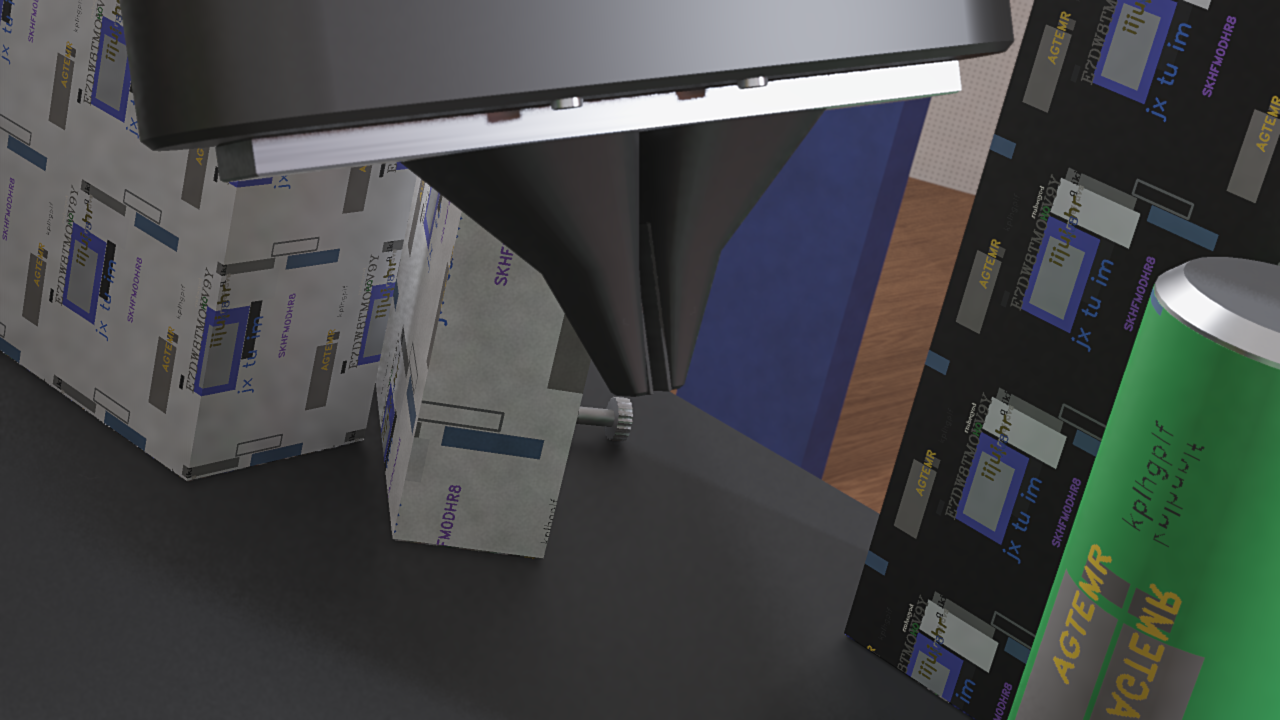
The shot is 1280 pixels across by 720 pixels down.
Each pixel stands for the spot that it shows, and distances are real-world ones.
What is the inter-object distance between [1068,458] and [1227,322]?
0.10 m

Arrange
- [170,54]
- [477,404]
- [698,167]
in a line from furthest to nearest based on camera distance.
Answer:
[477,404], [698,167], [170,54]

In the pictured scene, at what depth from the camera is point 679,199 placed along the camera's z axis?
1.180ft

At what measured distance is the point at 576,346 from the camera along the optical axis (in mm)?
521

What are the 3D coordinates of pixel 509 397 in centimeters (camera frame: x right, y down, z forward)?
(-3.1, 0.9, 52.4)

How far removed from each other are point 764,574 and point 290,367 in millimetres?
129

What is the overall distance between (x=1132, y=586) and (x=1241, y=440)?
0.04 metres

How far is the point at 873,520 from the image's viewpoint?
0.61 metres

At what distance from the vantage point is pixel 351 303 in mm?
555

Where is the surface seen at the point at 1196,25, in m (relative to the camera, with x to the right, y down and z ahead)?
(0.114, -0.068, 0.458)

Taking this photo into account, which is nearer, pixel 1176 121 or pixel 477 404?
pixel 1176 121

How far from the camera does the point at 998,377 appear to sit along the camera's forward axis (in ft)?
1.65

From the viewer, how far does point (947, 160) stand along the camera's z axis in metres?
3.38

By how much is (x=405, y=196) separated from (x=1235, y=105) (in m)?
0.20

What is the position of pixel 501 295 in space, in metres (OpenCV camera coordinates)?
(-0.032, -0.015, 0.513)

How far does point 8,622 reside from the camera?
1.521 ft

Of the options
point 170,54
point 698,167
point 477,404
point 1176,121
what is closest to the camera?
point 170,54

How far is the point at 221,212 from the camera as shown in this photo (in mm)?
515

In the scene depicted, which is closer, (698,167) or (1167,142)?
(698,167)

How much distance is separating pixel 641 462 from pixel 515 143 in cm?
26.9

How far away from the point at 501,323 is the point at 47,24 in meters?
0.14

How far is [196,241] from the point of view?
0.52 meters
